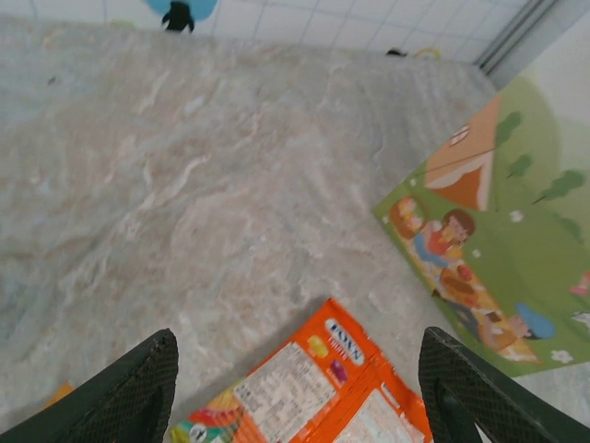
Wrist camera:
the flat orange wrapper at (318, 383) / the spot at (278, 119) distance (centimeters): 29.3
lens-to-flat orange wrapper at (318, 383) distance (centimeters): 25.9
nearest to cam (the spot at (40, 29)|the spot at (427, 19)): spot at (40, 29)
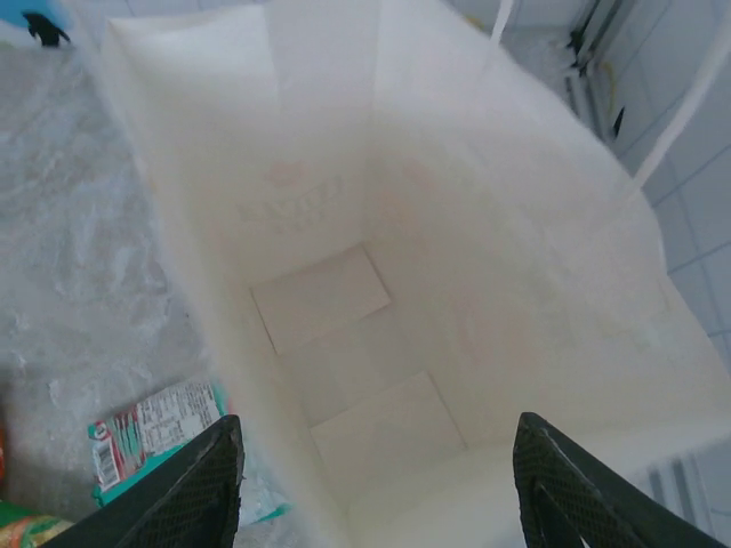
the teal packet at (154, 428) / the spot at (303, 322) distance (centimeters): 14.1
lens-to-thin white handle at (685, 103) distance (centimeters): 39.2
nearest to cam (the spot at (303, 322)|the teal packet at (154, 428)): teal packet at (154, 428)
